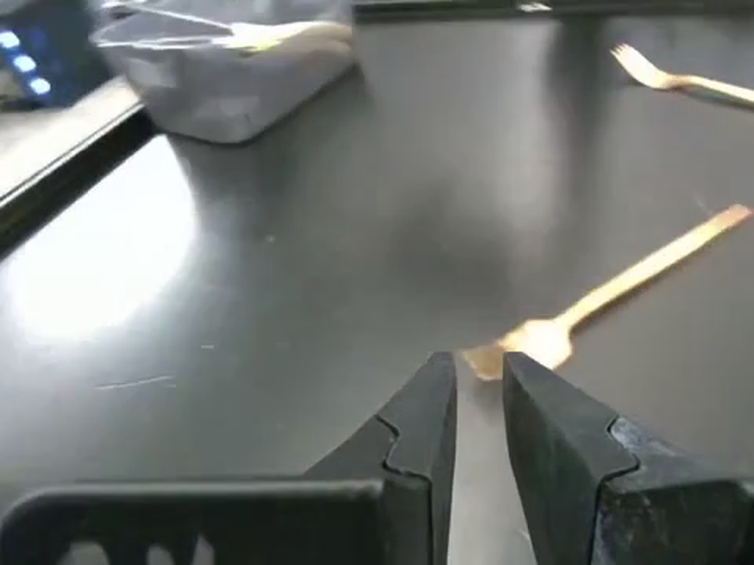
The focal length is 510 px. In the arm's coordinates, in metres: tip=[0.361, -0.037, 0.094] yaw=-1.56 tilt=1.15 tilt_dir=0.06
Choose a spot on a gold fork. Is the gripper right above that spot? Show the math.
Gold fork: at (649, 76)
Where the gripper would land: (495, 540)
Error right in the picture ≈ 0.151 m
Error up in the picture ≈ 0.330 m
Picture right, in the arm's axes = (cos(yaw), sin(yaw)) = (cos(-1.56), sin(-1.56)) = (0.011, -1.000)
Picture up, in the arm's axes = (-sin(yaw), cos(yaw)) = (1.000, 0.011)
Move = error right × picture right + error up × picture up = 0.151 × (0.011, -1.000) + 0.330 × (1.000, 0.011) = (0.332, -0.147) m
Goal = tip + move = (0.361, -0.037) + (0.332, -0.147) = (0.693, -0.184) m
Length of the move = √(0.332² + (-0.147)²) = 0.363 m
Lined up (within 0.02 m)? 0.363 ≥ 0.02, so no
